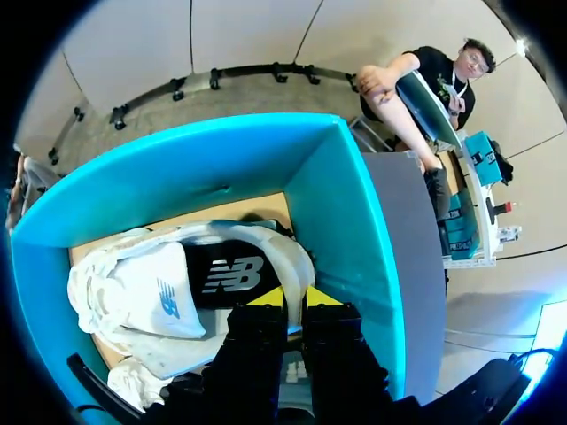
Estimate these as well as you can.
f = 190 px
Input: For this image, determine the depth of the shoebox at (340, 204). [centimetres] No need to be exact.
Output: 12
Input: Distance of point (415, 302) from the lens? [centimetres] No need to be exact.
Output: 27
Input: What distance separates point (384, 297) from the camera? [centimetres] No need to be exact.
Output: 9
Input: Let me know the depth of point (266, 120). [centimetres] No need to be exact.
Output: 9
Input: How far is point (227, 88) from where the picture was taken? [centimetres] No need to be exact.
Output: 108
